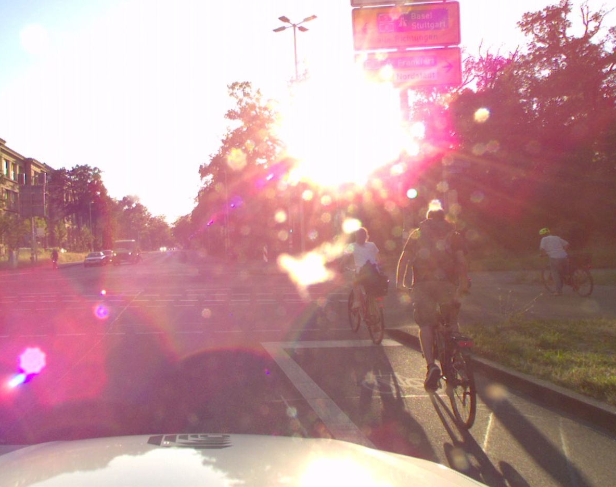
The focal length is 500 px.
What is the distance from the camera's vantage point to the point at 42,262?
46.5 m

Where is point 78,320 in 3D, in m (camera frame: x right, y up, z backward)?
(-4.86, -1.63, -9.89)

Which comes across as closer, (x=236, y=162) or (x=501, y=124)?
(x=501, y=124)

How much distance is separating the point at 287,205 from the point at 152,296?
29290mm

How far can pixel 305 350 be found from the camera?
7.21 m

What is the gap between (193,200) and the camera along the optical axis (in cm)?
5213

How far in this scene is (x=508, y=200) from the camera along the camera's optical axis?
4327cm

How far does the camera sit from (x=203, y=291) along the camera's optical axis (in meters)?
16.4

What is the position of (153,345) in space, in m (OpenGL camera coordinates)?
(-2.39, -1.55, -7.41)

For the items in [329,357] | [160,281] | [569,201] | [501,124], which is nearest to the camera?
[329,357]

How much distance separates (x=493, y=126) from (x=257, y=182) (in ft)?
65.0

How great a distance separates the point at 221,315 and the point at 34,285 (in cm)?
1292

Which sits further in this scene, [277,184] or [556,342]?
[277,184]

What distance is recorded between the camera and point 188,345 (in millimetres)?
7558

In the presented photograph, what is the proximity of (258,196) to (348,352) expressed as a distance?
37.8 meters

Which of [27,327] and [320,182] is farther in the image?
[320,182]

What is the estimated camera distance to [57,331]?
27.7 feet

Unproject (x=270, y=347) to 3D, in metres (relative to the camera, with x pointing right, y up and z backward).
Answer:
(-0.62, -1.52, -7.51)

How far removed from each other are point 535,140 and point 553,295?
30.4 meters

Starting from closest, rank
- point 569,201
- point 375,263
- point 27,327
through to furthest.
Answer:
point 375,263, point 27,327, point 569,201

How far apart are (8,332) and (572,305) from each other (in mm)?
11107

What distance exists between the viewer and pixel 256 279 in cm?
2105

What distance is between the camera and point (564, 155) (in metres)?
41.3
